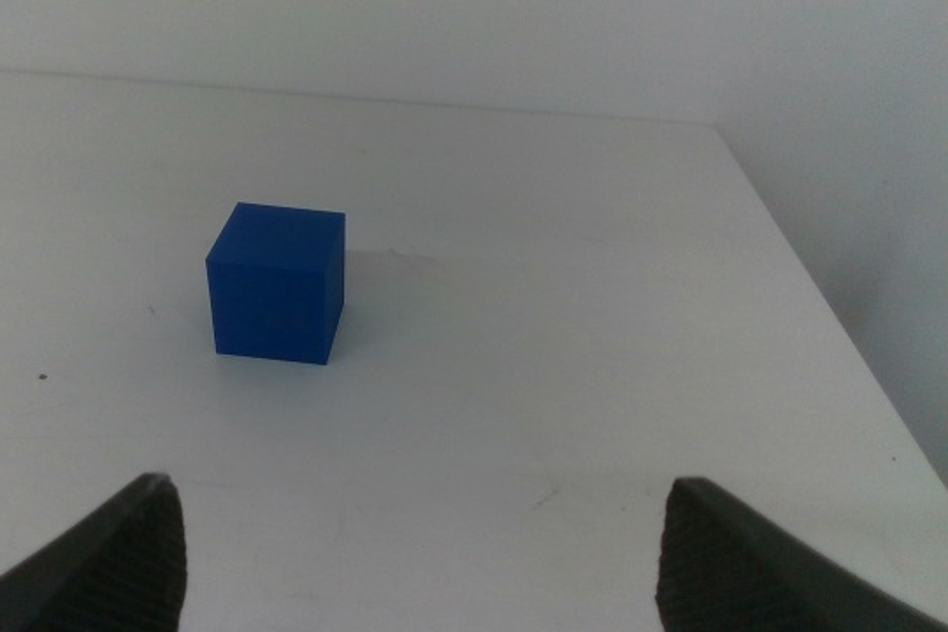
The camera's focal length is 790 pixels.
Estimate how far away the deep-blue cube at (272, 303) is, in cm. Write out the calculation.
Physical span ≈ 7.0 cm
Opposite edges: (267, 357), (281, 208)
Span in the image = √((281 − 267)² + (357 − 208)²) = 150 px
Depth = focal length × physical span ÷ span in the image = 790 × 7.0 ÷ 150 = 36.9 cm
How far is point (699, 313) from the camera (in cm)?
42.4
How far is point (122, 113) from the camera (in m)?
0.577
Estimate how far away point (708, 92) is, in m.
0.620
